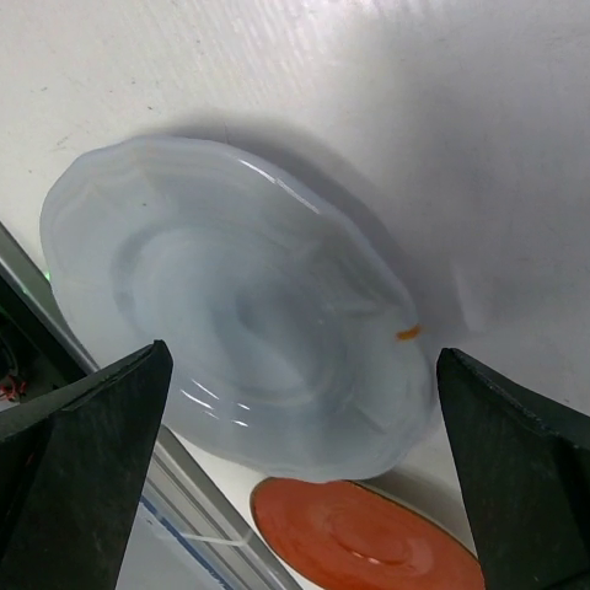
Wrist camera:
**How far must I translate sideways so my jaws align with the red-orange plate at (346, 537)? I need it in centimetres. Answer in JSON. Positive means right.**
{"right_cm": 1.9}

